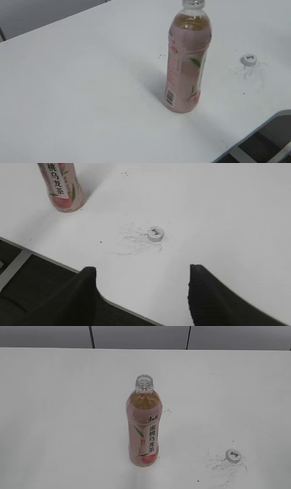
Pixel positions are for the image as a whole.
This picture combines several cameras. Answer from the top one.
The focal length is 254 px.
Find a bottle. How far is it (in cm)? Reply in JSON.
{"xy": [187, 56], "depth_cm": 37.6}
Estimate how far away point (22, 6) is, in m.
0.696
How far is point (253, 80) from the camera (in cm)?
51.8
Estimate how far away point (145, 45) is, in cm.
62.0
